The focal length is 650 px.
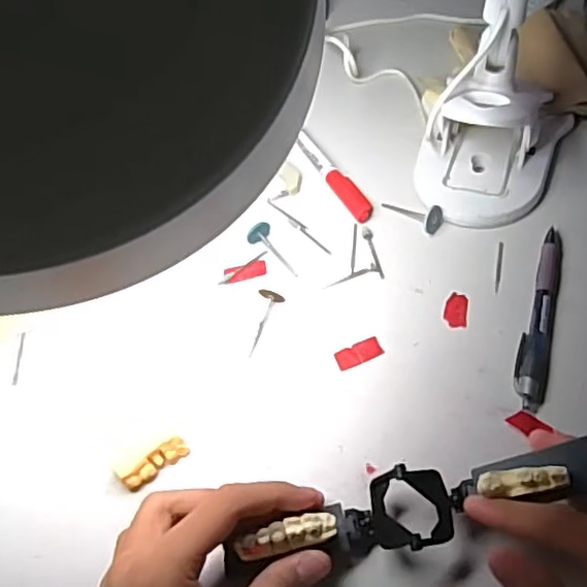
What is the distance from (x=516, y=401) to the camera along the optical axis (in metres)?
0.369

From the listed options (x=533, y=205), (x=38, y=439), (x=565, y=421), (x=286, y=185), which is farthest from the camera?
(x=286, y=185)

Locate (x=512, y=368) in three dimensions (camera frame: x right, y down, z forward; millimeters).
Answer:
(135, 46, 384)

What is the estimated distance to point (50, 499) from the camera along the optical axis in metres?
0.390

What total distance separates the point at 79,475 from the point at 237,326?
12.6 centimetres

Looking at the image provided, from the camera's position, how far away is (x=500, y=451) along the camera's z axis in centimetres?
35.5

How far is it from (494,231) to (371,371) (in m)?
0.141

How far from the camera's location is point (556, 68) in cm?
51.9

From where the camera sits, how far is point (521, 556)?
0.925ft

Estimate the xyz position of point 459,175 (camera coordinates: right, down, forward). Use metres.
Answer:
(0.123, -0.086, 0.469)

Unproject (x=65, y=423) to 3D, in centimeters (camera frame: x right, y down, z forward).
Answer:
(-13.5, 7.9, 41.7)

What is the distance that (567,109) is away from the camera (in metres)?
0.497

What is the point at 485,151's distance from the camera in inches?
18.97

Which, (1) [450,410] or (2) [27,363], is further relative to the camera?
(2) [27,363]

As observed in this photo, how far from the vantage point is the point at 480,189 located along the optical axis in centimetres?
46.1

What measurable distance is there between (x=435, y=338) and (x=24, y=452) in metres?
0.257

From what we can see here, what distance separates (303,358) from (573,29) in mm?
392

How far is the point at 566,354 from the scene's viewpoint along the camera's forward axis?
1.271 ft

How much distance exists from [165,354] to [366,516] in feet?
0.554

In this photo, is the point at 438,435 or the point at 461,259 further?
the point at 461,259

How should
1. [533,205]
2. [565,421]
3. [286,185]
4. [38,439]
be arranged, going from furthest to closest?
[286,185], [533,205], [38,439], [565,421]

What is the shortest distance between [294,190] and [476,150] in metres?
0.140

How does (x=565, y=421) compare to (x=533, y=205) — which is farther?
(x=533, y=205)
